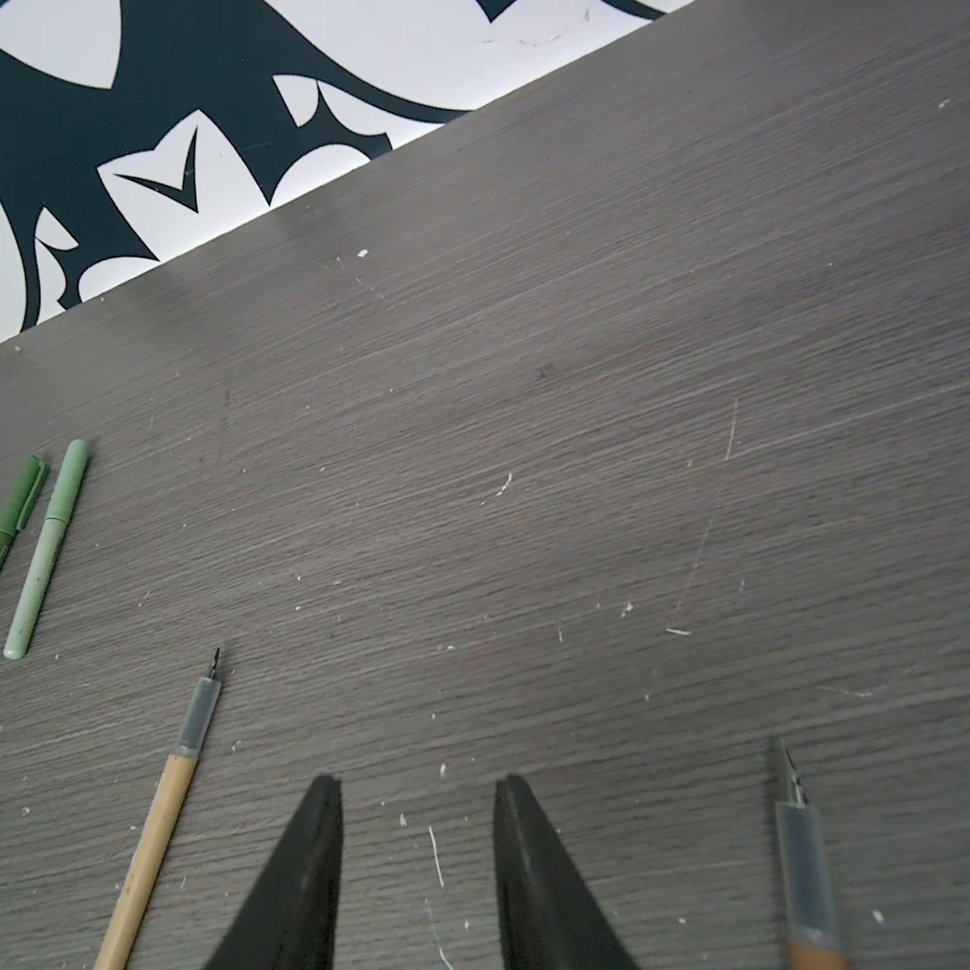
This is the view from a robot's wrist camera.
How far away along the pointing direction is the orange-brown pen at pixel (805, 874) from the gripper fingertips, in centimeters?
2.4 cm
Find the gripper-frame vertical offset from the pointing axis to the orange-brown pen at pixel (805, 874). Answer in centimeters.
6.4 cm down
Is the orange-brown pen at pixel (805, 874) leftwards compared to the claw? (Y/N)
N
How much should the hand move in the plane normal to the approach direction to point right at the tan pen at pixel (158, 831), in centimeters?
10.4 cm left and 12.6 cm down
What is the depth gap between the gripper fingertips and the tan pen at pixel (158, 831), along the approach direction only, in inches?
3.1 in
